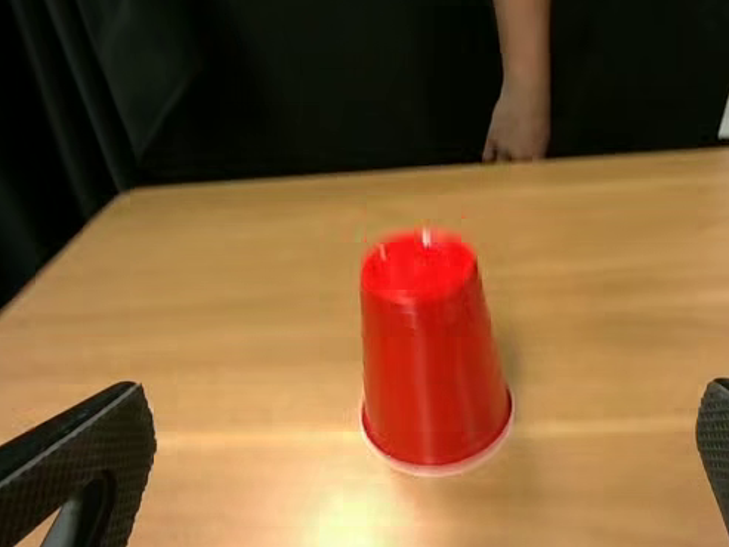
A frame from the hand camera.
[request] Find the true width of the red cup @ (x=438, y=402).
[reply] It's about 7.4 cm across.
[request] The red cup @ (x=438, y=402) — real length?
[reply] It measures roughly 13.7 cm.
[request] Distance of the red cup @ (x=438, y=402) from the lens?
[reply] The red cup @ (x=438, y=402) sits about 30.7 cm away.
